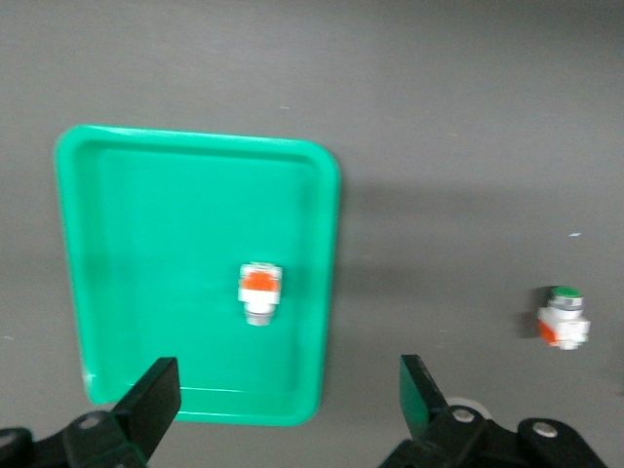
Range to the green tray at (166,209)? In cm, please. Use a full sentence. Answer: Seen from the camera, the green tray at (166,209) lies at a depth of 39.2 centimetres.
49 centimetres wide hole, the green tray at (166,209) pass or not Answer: yep
